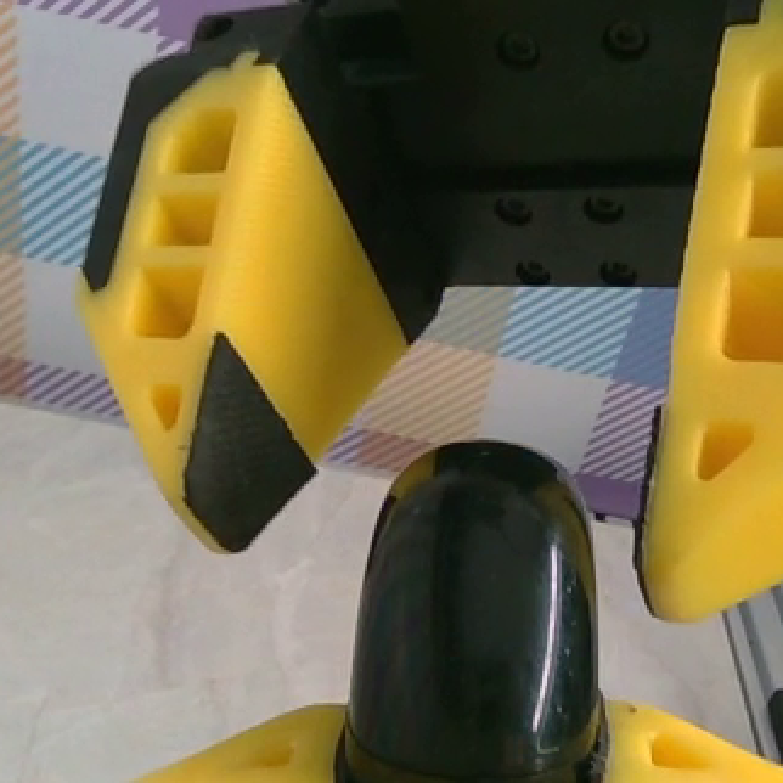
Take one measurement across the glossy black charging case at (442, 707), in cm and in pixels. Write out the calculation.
Real size ≈ 1.9 cm
Edge pixels: (352, 697), (603, 726)
Size in the image = √((603 − 352)² + (726 − 697)²) = 253 px
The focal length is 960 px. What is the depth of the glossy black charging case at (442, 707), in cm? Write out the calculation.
Distance = focal length × real size ÷ size in the image = 960 × 1.9 ÷ 253 = 7.2 cm
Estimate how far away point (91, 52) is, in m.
0.609
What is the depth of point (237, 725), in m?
0.491
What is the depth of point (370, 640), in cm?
7.4
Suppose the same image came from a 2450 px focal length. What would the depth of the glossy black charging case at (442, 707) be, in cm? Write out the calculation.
Distance = focal length × real size ÷ size in the image = 2450 × 1.9 ÷ 253 = 18.4 cm
